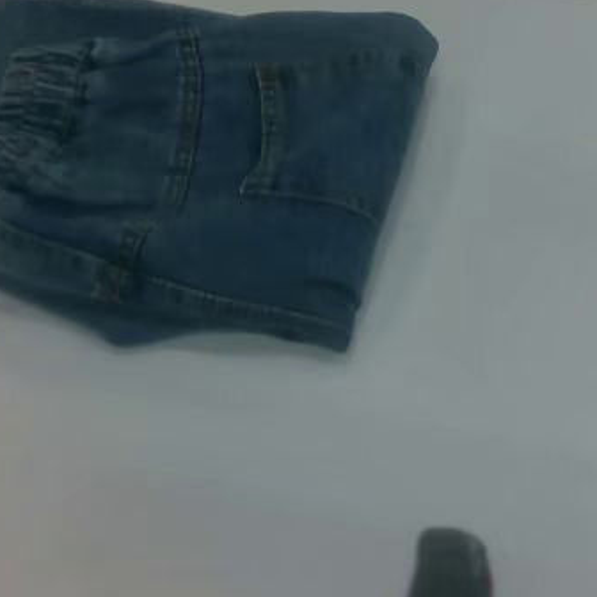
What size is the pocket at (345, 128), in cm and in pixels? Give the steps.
True span ≈ 8.5 cm
Endpoints: (261, 109), (407, 142)
Span in pixels = √((407 − 261)² + (142 − 109)²) = 150 px
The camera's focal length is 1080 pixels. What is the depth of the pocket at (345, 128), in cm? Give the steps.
Depth = focal length × true span / span in pixels = 1080 × 8.5 / 150 = 61.2 cm
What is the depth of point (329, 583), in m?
0.481
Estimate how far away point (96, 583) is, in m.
0.480
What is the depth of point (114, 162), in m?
0.594
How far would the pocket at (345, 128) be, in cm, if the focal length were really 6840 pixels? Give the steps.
Depth = focal length × true span / span in pixels = 6840 × 8.5 / 150 = 387.6 cm
